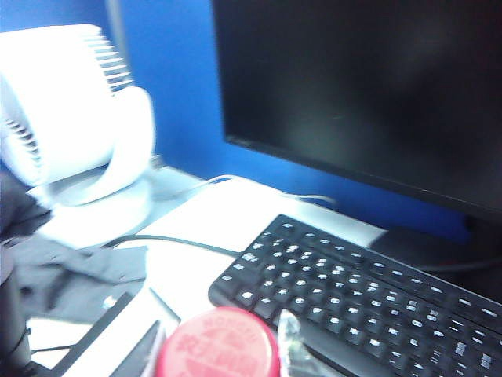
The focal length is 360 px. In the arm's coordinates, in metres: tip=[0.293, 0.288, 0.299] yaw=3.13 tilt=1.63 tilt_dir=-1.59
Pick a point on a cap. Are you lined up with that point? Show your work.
Cap: at (218, 345)
Going straight down, the gripper lands at: (222, 326)
Gap right in the image ≈ 0.000 m
Gap up in the image ≈ -0.008 m
Image right, in the arm's axes = (cos(yaw), sin(yaw)) = (cos(3.13), sin(3.13)) = (-1.000, 0.012)
Image up, in the arm's axes = (-sin(yaw), cos(yaw)) = (-0.012, -1.000)
Move = gap right · image right + gap up · image up = 0.000 · (-1.000, 0.012) + (-0.008) · (-0.012, -1.000) = (0.000, 0.008) m
New position = tip + move = (0.293, 0.288) + (0.000, 0.008) = (0.293, 0.296) m
Length of the move = √(0.000² + 0.008²) = 0.008 m
Lined up (within 0.02 m)? 0.008 < 0.02, so yes
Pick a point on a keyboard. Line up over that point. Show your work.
Keyboard: at (369, 294)
Going straight down, the gripper lands at: (222, 326)
Gap right in the image ≈ 0.116 m
Gap up in the image ≈ 0.198 m
Image right, in the arm's axes = (cos(yaw), sin(yaw)) = (cos(3.13), sin(3.13)) = (-1.000, 0.012)
Image up, in the arm's axes = (-sin(yaw), cos(yaw)) = (-0.012, -1.000)
Move = gap right · image right + gap up · image up = 0.116 · (-1.000, 0.012) + 0.198 · (-0.012, -1.000) = (-0.118, -0.197) m
New position = tip + move = (0.293, 0.288) + (-0.118, -0.197) = (0.175, 0.091) m
Length of the move = √((-0.118)² + (-0.197)²) = 0.230 m
Lined up before moving (within 0.02 m)? 0.230 ≥ 0.02, so no
